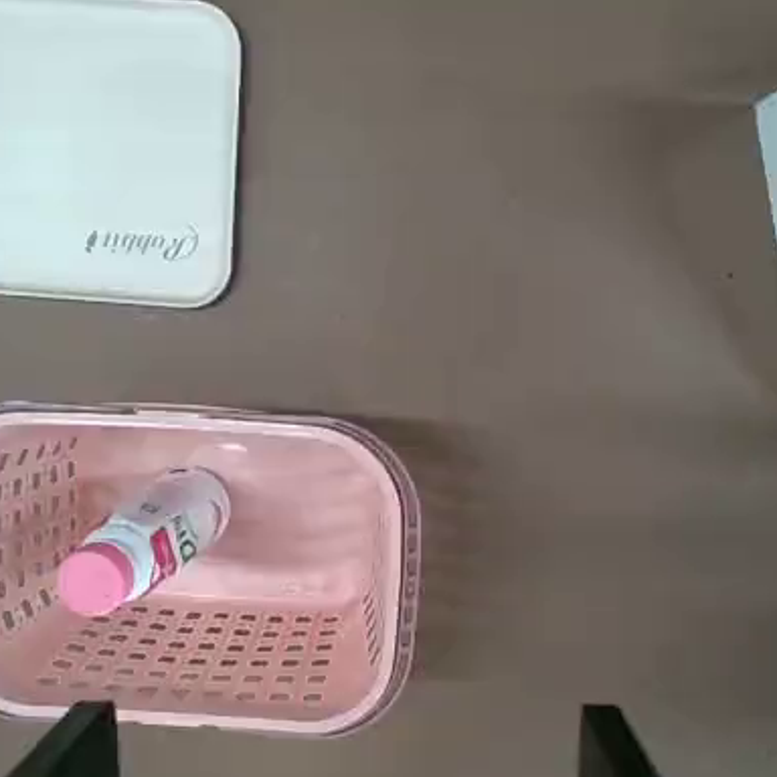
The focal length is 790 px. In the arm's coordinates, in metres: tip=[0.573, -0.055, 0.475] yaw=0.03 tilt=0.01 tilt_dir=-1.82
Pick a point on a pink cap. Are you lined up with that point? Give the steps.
Pink cap: pixel (98, 575)
Spot straight below the gripper: (392, 475)
Error right in the picture ≈ -0.163 m
Error up in the picture ≈ -0.050 m
Picture right, in the arm's axes = (cos(yaw), sin(yaw)) = (cos(0.03), sin(0.03)) = (1.000, 0.030)
Picture up, in the arm's axes = (-sin(yaw), cos(yaw)) = (-0.030, 1.000)
Move = error right · picture right + error up · picture up = -0.163 · (1.000, 0.030) + (-0.050) · (-0.030, 1.000) = (-0.162, -0.055) m
Goal = tip + move = (0.573, -0.055) + (-0.162, -0.055) = (0.411, -0.110) m
Distance to move = √((-0.162)² + (-0.055)²) = 0.171 m
Lined up (within 0.02 m)? 0.171 ≥ 0.02, so no
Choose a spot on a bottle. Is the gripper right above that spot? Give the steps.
Bottle: pixel (175, 521)
Spot straight below the gripper: (392, 475)
Error right in the picture ≈ -0.143 m
Error up in the picture ≈ -0.037 m
Picture right, in the arm's axes = (cos(yaw), sin(yaw)) = (cos(0.03), sin(0.03)) = (1.000, 0.030)
Picture up, in the arm's axes = (-sin(yaw), cos(yaw)) = (-0.030, 1.000)
Move = error right · picture right + error up · picture up = -0.143 · (1.000, 0.030) + (-0.037) · (-0.030, 1.000) = (-0.142, -0.041) m
Goal = tip + move = (0.573, -0.055) + (-0.142, -0.041) = (0.431, -0.096) m
Distance to move = √((-0.142)² + (-0.041)²) = 0.148 m
Lined up (within 0.02 m)? 0.148 ≥ 0.02, so no
